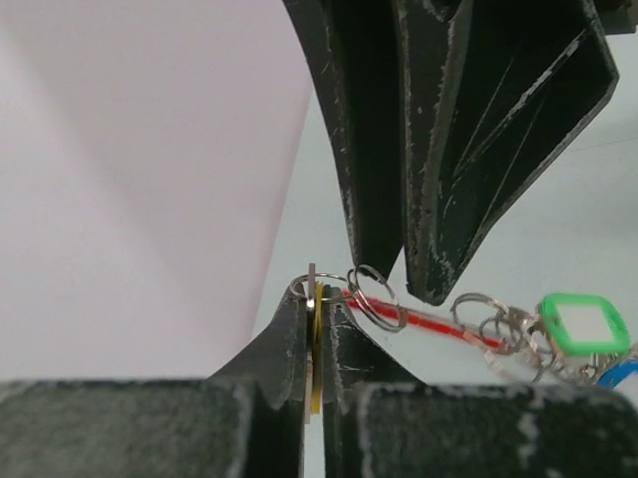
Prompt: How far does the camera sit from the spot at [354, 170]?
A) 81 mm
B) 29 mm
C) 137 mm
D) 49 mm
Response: C

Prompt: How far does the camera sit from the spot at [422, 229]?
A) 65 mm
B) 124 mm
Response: B

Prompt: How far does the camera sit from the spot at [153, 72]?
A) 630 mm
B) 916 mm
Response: A

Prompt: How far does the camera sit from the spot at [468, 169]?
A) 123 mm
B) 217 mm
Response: A

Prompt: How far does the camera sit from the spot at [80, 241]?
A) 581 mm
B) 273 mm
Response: A

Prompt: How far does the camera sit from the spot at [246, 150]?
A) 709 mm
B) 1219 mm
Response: A

